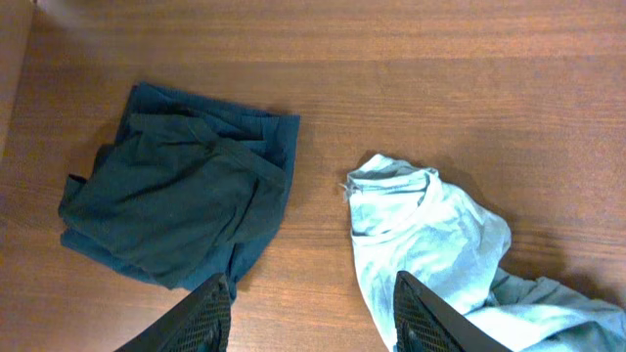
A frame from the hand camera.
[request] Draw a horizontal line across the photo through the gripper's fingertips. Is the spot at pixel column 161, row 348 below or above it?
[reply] Below.
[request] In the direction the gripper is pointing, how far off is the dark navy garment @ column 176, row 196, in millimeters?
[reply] Approximately 258 millimeters.
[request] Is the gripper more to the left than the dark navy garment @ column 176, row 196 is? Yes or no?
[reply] No.
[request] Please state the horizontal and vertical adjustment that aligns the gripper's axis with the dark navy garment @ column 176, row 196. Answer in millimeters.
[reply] 164 millimeters to the left / 115 millimeters down.
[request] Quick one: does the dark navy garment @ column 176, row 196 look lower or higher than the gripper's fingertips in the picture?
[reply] Higher.
